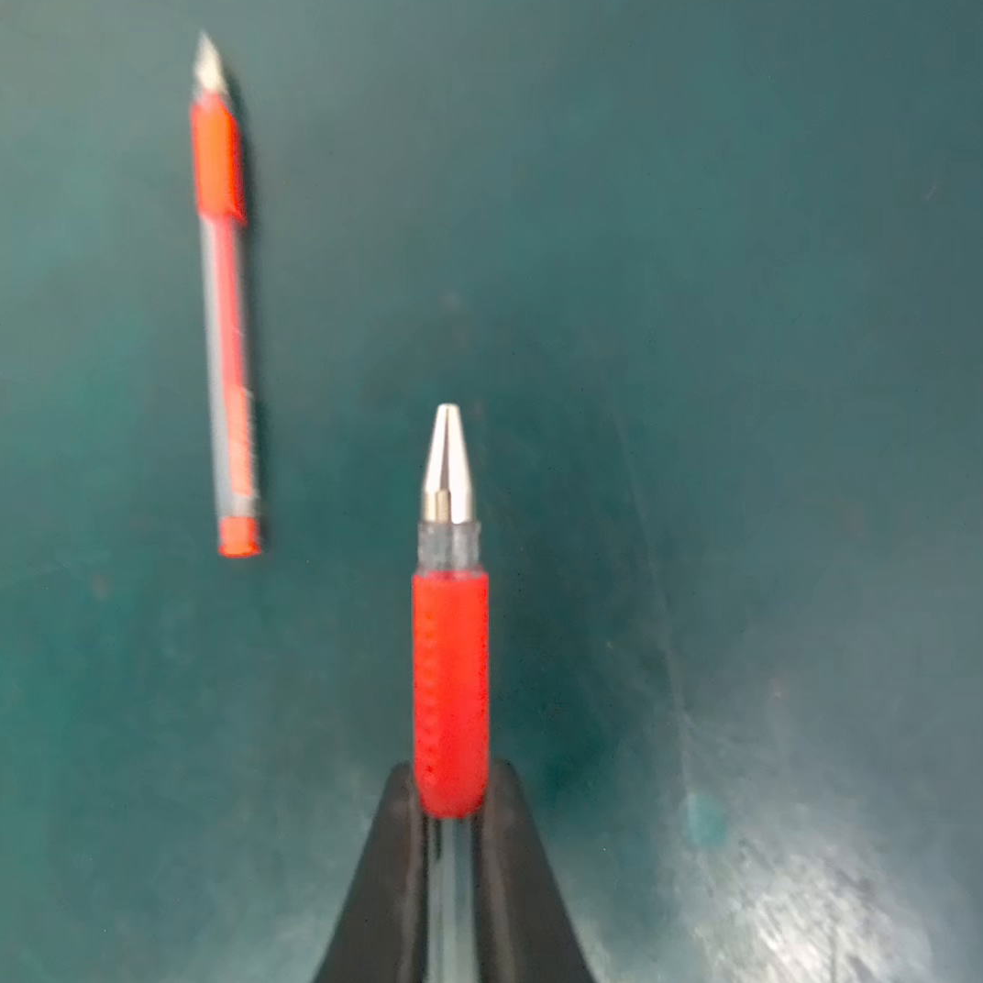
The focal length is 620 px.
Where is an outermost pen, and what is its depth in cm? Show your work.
Pixel: (212, 104)
Edges: (210, 40), (242, 557)
Apparent size = sqrt((242 - 210)^2 + (557 - 40)^2) = 518 px
Actual size ≈ 14.7 cm
Depth = focal length * actual size / apparent size = 620 * 14.7 / 518 = 17.6 cm
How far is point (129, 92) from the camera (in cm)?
19.2
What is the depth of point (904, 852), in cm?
11.8
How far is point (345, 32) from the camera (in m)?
0.182
